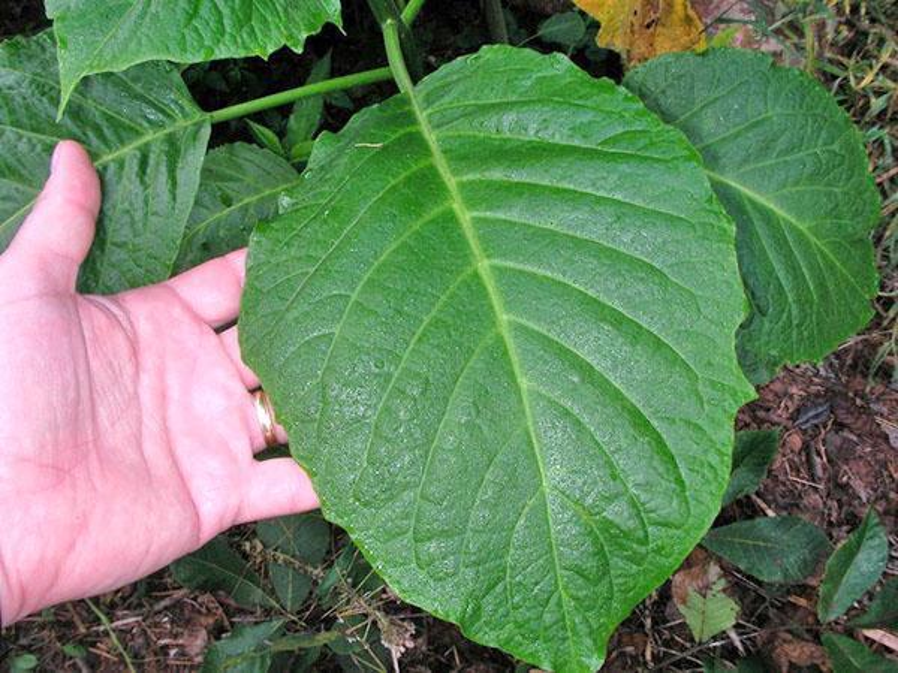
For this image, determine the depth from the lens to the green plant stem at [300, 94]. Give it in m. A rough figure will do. 0.53
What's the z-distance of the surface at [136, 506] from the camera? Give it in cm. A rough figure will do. 48
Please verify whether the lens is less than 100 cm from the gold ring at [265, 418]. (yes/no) Yes.
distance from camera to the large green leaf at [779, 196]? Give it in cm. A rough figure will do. 53
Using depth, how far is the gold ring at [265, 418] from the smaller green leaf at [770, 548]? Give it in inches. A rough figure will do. 9
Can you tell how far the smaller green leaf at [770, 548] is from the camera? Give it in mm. 591
